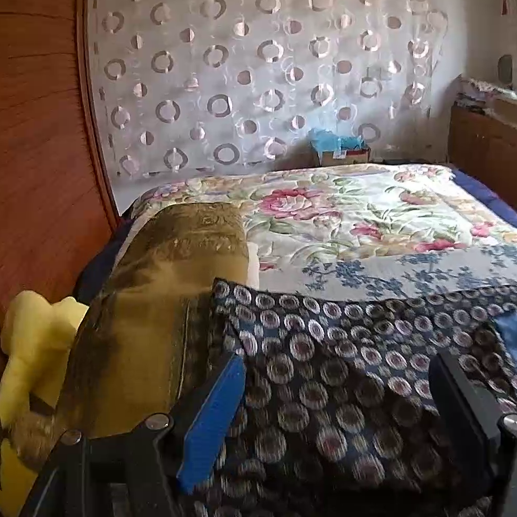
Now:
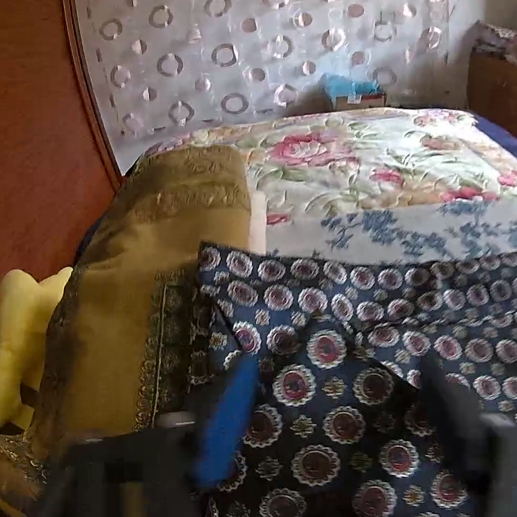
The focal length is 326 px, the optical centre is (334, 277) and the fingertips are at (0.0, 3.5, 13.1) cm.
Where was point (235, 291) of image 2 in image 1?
[240, 312]
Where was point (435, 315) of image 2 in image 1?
[387, 337]
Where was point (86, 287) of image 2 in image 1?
[121, 304]
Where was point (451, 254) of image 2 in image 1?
[406, 294]
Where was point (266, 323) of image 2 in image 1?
[261, 335]
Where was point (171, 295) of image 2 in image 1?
[193, 313]
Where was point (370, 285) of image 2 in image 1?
[338, 316]
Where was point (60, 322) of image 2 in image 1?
[97, 329]
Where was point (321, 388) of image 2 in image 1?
[298, 372]
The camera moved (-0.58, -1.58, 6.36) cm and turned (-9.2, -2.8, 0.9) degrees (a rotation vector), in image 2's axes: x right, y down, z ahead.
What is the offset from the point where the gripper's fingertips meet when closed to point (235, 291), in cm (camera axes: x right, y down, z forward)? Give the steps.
Same point in image 1: (240, 312)
Lens distortion: small
With the camera's turn undone = (240, 312) rotated by (9.2, 2.8, -0.9) degrees = (258, 261)
Parallax in y = 261 - 291 = -30 px
Pixels from centre = 261 - 277 = -16 px
Depth = (focal length * move down - pixels from centre * move ahead) / parallax = (326 * (-1.58) - (-16) * 6.36) / (-30) = (-515.08 - (-101.76)) / (-30) = -413.32 / (-30) = 13.8 cm
Right of the camera: about -4.4 cm
Down from the camera: about 0.6 cm
From the fingertips = (right, down, depth) - fingertips = (-4.4, 0.6, 13.8) - (0.0, 3.5, 13.1) = (-4.4, -2.9, 0.7) cm
Between the fingers? no
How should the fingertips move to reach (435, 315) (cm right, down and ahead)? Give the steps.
Same point in image 1: (387, 337)
Lens distortion: too large to triangulate
Estimated depth: about 18.9 cm
Right of the camera: about 6.1 cm
Down from the camera: about 2.3 cm
From the fingertips = (right, down, depth) - fingertips = (6.1, 2.3, 18.9) - (0.0, 3.5, 13.1) = (6.1, -1.2, 5.8) cm
Between the fingers? no
